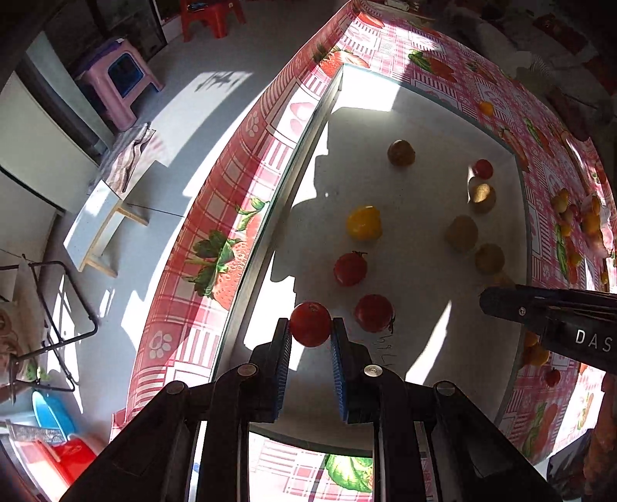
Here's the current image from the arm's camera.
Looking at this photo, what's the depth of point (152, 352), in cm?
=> about 10.3 centimeters
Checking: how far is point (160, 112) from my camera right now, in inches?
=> about 33.1 inches
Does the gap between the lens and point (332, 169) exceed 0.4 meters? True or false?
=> false
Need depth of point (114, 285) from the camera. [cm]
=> about 66.6 centimeters
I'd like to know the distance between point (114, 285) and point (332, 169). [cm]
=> about 91.3 centimeters
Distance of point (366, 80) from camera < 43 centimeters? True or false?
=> true
